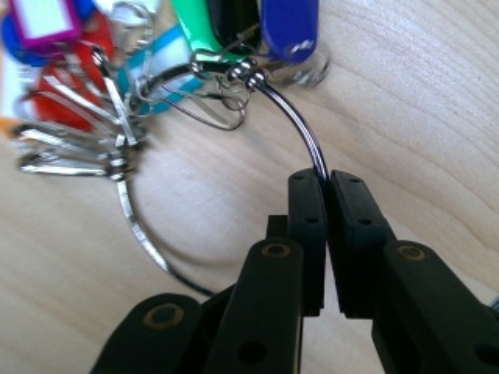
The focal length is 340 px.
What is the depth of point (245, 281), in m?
0.063
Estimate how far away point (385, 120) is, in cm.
13.9
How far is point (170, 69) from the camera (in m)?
0.124
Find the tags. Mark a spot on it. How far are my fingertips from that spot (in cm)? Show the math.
Where the fingertips would meet: pixel (322, 206), depth: about 11.2 cm
Tags: pixel (42, 30), depth: about 11.3 cm
Ahead = object depth - fingertip depth = 11.3 - 11.2 = 0.1 cm
Right of the fingertips: about -9.4 cm
Down from the fingertips: about -5.9 cm
Straight-line distance = sqrt(ahead^2 + right^2 + down^2) = sqrt(0.1^2 + (-9.4)^2 + (-5.9)^2) = 11.1 cm
